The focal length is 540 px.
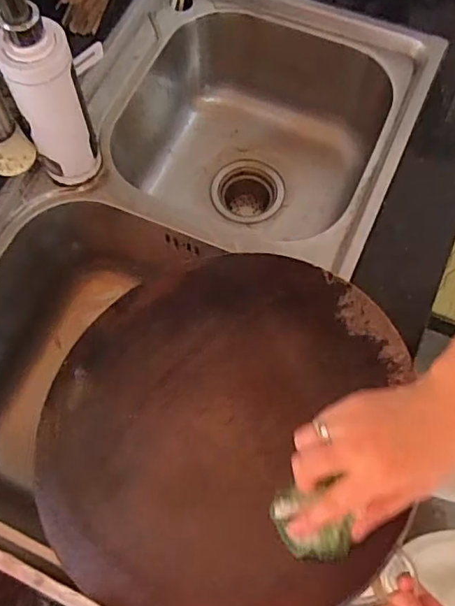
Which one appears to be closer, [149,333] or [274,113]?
[149,333]

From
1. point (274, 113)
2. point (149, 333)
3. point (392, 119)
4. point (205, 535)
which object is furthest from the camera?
point (274, 113)

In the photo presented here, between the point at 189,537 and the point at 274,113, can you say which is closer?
the point at 189,537

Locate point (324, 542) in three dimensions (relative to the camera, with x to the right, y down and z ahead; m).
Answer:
(0.070, 0.174, 0.390)

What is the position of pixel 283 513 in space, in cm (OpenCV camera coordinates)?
(4.2, 16.0, 40.7)

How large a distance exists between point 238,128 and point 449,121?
0.720m

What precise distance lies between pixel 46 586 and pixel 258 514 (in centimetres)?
19.9

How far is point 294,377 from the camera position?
488 millimetres

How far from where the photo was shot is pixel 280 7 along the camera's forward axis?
0.731 meters

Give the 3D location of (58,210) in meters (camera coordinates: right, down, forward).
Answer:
(-0.197, -0.106, 0.631)

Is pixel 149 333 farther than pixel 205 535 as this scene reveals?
Yes

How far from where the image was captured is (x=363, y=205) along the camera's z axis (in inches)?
24.25

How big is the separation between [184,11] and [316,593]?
27.96 inches

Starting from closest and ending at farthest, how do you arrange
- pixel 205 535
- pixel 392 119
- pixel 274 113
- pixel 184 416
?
pixel 205 535, pixel 184 416, pixel 392 119, pixel 274 113

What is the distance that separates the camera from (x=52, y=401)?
0.549m

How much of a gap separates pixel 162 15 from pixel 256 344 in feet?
1.601

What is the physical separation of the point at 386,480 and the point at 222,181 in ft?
1.853

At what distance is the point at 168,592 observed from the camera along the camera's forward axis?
41.3 cm

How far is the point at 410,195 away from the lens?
4.923ft

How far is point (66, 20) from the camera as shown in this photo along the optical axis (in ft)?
2.252

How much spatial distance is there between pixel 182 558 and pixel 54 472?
15.5 centimetres

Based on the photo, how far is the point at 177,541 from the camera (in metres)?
0.434

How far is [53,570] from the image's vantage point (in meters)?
0.468
